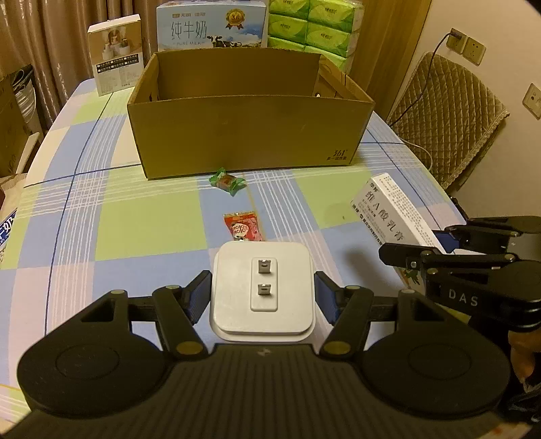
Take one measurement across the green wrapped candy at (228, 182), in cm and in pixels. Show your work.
Actual size ≈ 4.7 cm
Edge pixels: (212, 174), (241, 189)
Apparent size = sqrt((241 - 212)^2 + (189 - 174)^2) = 33 px
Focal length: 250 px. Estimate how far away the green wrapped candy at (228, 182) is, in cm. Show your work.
Distance from the camera = focal length * actual size / apparent size = 250 * 4.7 / 33 = 35.6 cm
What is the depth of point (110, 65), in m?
0.451
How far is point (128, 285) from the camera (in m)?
0.252
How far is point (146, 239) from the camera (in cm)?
29.3
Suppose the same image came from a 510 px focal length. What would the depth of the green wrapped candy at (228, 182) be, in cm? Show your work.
Distance from the camera = focal length * actual size / apparent size = 510 * 4.7 / 33 = 72.6 cm
